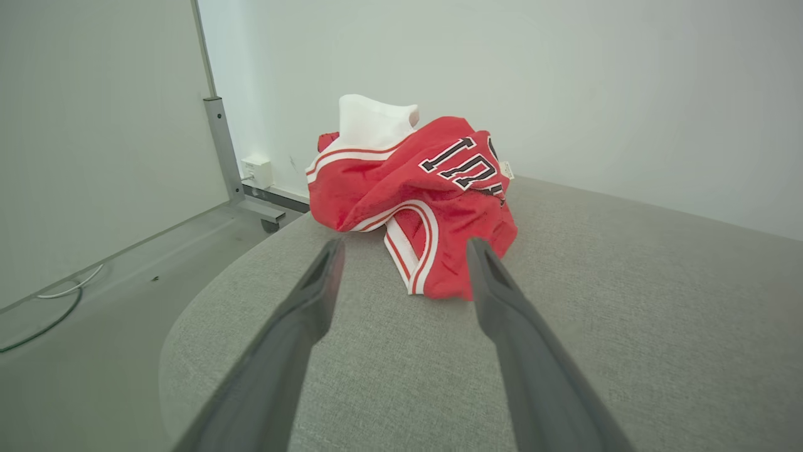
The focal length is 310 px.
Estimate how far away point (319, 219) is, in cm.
31.8
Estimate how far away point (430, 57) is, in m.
0.674
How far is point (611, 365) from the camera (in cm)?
22.1
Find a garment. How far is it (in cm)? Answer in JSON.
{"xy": [414, 194], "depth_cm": 28.3}
